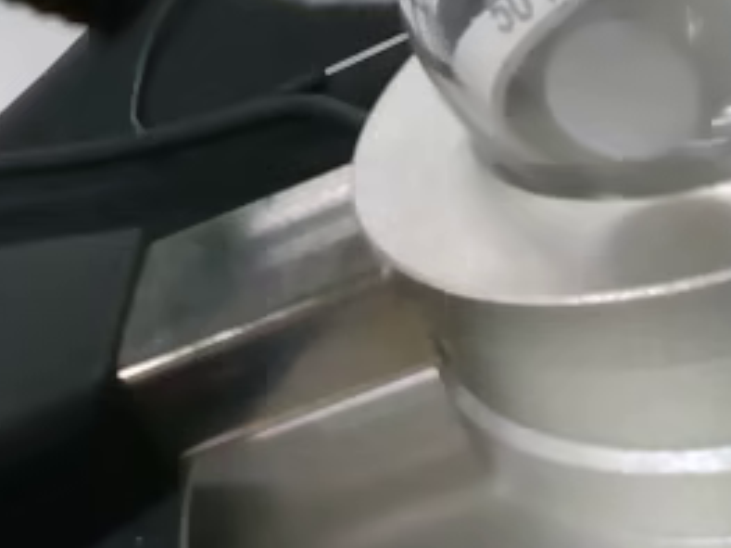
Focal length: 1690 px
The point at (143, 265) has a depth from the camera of 18.0 cm.
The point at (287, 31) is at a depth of 53.6 cm.
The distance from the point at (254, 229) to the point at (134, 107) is 36.9 cm.
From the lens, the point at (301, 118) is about 47.4 cm away.
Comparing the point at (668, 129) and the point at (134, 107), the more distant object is the point at (134, 107).
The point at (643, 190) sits 13.7 cm from the camera.
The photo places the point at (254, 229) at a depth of 17.6 cm.
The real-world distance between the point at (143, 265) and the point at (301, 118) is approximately 29.7 cm.
